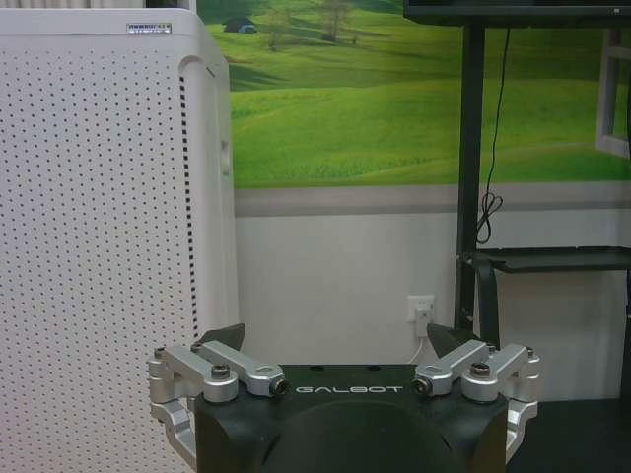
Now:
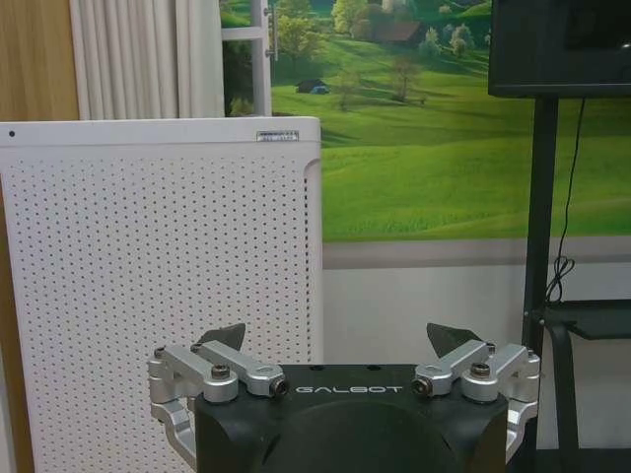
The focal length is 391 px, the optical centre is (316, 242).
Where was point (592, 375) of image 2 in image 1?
[532, 328]
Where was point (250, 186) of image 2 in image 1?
[122, 84]
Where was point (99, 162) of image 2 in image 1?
out of view
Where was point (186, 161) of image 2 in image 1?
[53, 55]
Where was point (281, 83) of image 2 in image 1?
[209, 21]
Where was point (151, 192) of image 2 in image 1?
[16, 89]
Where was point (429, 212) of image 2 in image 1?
[362, 157]
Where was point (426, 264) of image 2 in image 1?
[360, 211]
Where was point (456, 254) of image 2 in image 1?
[392, 201]
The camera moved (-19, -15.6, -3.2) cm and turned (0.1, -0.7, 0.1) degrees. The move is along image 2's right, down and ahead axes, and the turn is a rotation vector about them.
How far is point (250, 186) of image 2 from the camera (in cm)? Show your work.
Match in image 1: (122, 84)
Lens distortion: small
With the camera's turn undone = (122, 84) rotated by (-0.1, 0.7, -0.1) degrees = (128, 86)
Shift in x = 128 - 250 = -122 px
Pixels from centre = 128 - 316 = -188 px
Depth = (focal length * move right - pixels from centre * move ahead) / shift = (391 * (-19) - (-188) * (-3.2)) / (-122) = (-7429 - 601.6) / (-122) = -8030.6 / (-122) = 65.8 cm
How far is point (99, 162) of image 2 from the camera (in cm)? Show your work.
Match in image 1: out of view, so can't triangulate
Depth ≈ 63.8 cm
